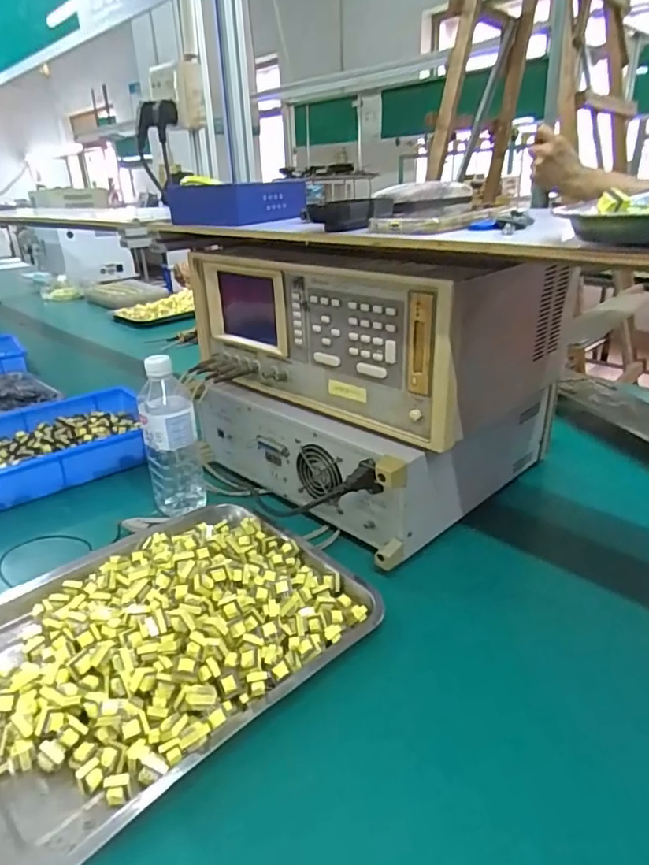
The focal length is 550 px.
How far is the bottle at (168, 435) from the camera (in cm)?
71.4
